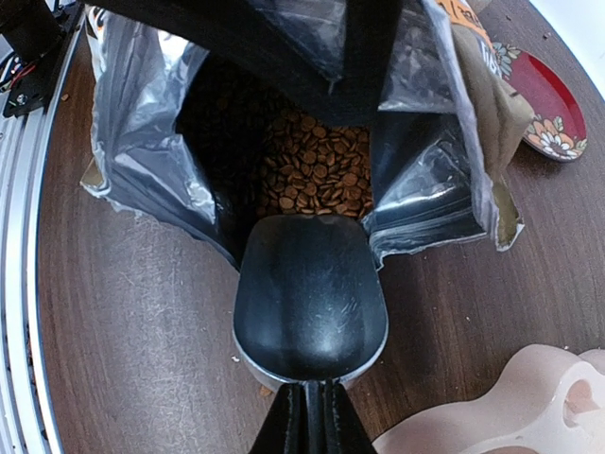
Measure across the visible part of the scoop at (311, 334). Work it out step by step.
Actual size ≈ 5.2 cm
Endpoints: (234, 334), (386, 334)
Size in the image = 386 - 234 = 152 px
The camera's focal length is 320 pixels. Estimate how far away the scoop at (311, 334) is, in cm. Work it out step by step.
Depth = focal length × actual size / size in the image = 320 × 5.2 / 152 = 10.9 cm
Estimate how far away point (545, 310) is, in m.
0.207
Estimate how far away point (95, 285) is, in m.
0.193
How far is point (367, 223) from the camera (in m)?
0.134
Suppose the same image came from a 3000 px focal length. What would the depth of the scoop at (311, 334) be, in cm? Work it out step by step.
Depth = focal length × actual size / size in the image = 3000 × 5.2 / 152 = 102.6 cm
